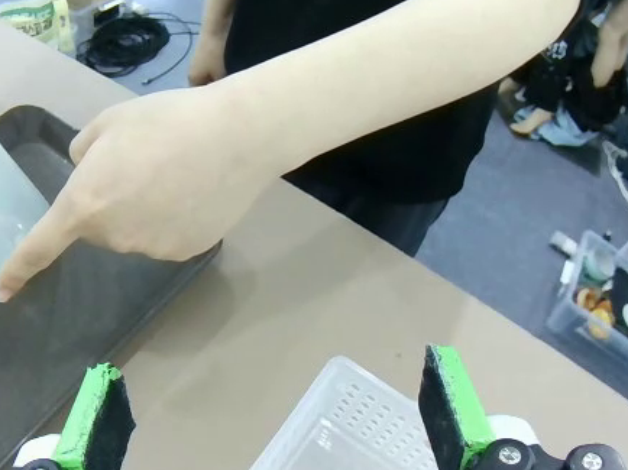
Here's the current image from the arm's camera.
In terms of distance to the camera, which is greater: the spot at pixel (314, 466) or the spot at pixel (162, 240)? Reply in plain English.
The spot at pixel (314, 466) is deeper.
I want to know how far the spot at pixel (109, 355) is from the camera. Report lengths in centimeters. Reply in plain English.
About 35.9 cm from the camera.
distance the spot at pixel (115, 431) and the spot at pixel (527, 84)
Report lengths in centimeters. Reply in plain English.
It's about 234.5 cm.
How far is the spot at pixel (115, 431) from where the picture was taken (centimeters)? Reply in plain English.
Approximately 12.7 cm.
Which is at less depth: the spot at pixel (161, 375) or the spot at pixel (583, 217)? Reply in plain English.
Pretty sure it's the spot at pixel (161, 375).
